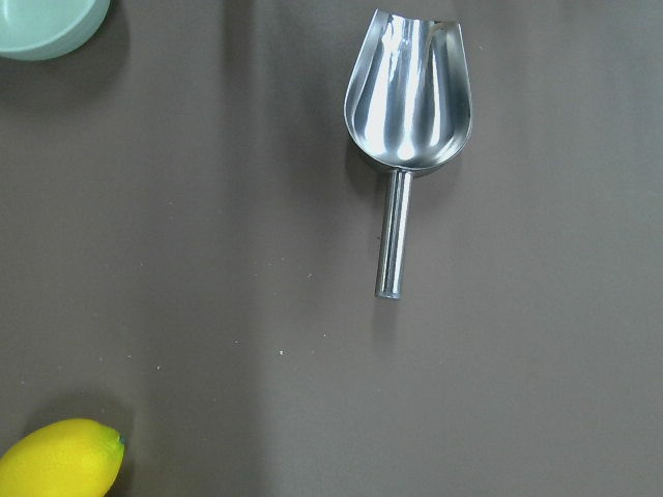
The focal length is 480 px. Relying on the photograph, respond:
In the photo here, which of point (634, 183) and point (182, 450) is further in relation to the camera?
point (634, 183)

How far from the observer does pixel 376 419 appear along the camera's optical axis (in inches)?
15.01

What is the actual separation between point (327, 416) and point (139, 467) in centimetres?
15.2

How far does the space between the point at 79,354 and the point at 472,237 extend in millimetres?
329

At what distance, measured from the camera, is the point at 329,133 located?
0.396m

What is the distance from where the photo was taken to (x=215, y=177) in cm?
39.1

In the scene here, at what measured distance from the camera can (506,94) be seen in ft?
1.323

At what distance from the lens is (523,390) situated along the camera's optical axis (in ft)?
1.267

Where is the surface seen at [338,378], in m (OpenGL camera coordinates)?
(0.004, -0.105, -0.383)

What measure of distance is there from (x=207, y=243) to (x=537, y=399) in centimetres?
29.4

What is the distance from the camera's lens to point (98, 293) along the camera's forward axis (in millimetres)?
381

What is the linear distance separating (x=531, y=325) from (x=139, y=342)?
1.036 ft

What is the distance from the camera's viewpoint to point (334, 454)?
14.90 inches

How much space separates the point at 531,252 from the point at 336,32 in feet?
0.804

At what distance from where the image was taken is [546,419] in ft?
1.264

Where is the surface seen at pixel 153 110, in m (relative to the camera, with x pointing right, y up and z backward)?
(-0.147, 0.112, -0.393)

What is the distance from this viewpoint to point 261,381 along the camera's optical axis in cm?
38.1

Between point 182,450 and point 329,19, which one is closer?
point 182,450

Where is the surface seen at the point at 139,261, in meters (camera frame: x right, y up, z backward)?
(-0.155, -0.012, -0.384)

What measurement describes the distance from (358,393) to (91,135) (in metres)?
0.301
